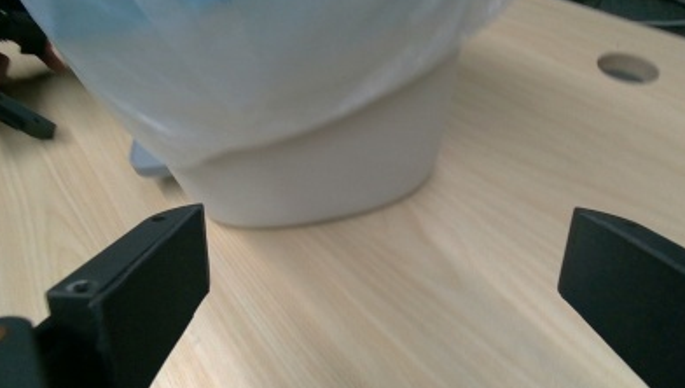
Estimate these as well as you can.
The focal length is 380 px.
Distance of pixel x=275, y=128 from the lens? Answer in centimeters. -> 15.7 centimeters
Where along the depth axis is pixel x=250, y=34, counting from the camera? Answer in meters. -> 0.122 meters
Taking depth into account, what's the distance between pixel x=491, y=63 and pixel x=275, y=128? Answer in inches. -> 10.6 inches
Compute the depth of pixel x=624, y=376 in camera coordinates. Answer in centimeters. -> 18.1 centimeters
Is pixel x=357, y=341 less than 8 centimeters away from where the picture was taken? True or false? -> False
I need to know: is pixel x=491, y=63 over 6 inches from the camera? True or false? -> True
